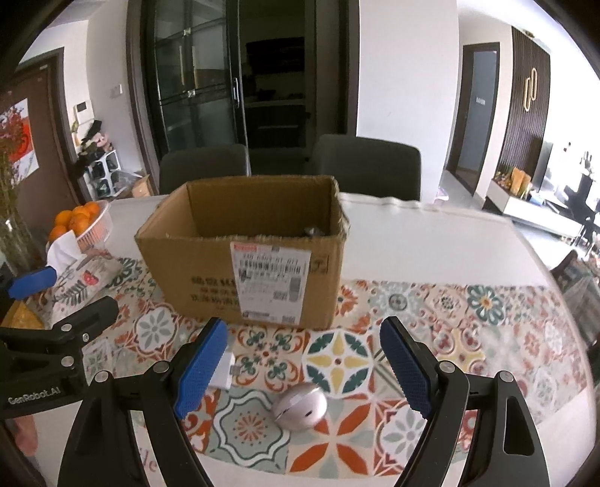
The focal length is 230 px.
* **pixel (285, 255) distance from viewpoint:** 8.3 inches
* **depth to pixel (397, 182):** 27.2 inches
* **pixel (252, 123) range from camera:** 109.1 inches
